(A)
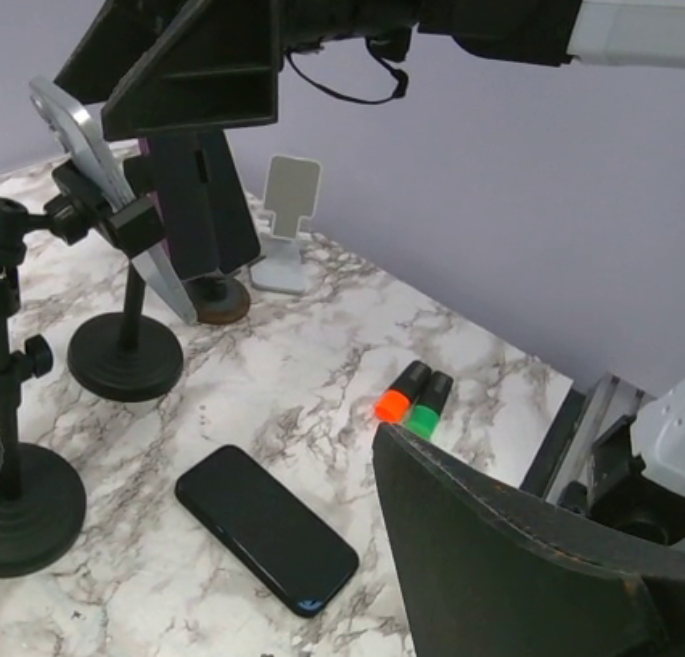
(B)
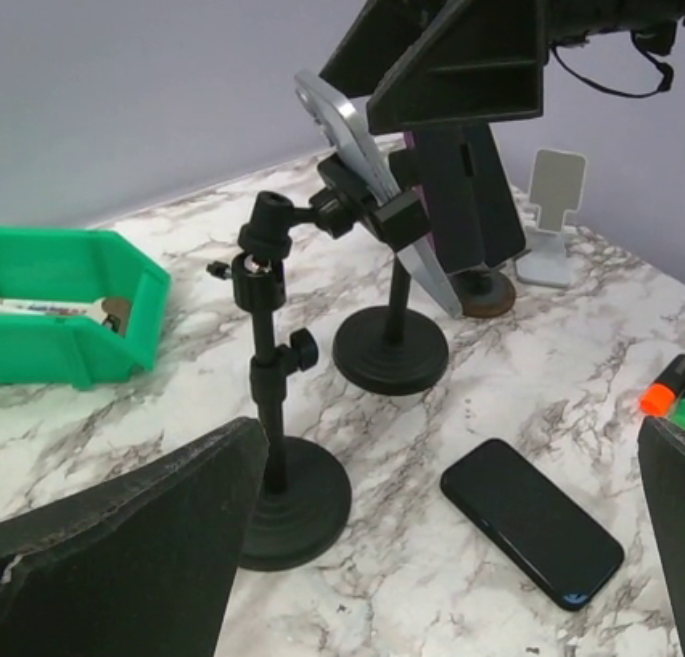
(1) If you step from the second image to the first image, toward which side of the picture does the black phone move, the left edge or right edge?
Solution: left edge
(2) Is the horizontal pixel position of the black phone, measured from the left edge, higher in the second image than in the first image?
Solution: yes
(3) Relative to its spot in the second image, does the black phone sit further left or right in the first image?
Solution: left
